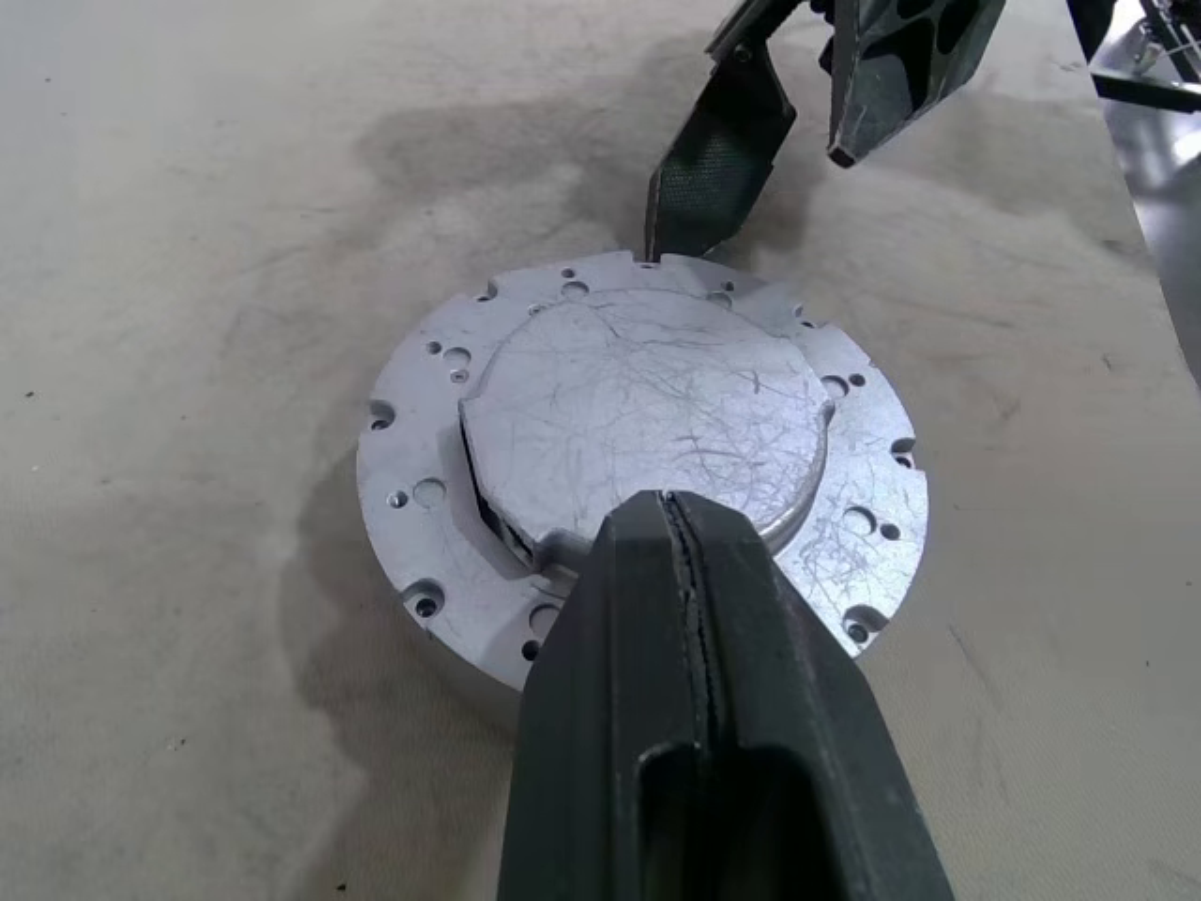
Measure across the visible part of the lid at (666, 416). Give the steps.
Real size ≈ 6.0 cm
Edges: (467, 441), (829, 396)
Size in the image = sqrt((829 - 467)^2 + (441 - 396)^2) = 365 px
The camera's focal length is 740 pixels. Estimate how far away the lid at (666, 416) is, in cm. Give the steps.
Depth = focal length * real size / size in the image = 740 * 6.0 / 365 = 12.2 cm
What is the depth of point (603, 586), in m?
0.073
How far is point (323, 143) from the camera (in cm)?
21.6
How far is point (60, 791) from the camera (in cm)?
11.4
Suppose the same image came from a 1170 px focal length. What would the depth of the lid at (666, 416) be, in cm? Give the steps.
Depth = focal length * real size / size in the image = 1170 * 6.0 / 365 = 19.2 cm
